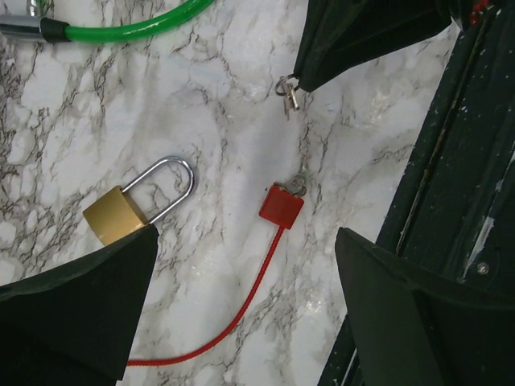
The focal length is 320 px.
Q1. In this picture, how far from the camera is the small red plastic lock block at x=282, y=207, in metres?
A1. about 0.289 m

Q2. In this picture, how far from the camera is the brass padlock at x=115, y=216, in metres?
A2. about 0.300 m

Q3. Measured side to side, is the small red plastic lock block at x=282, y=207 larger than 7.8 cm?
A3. no

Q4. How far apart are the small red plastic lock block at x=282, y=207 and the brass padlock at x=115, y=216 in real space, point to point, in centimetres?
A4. about 15.9 cm

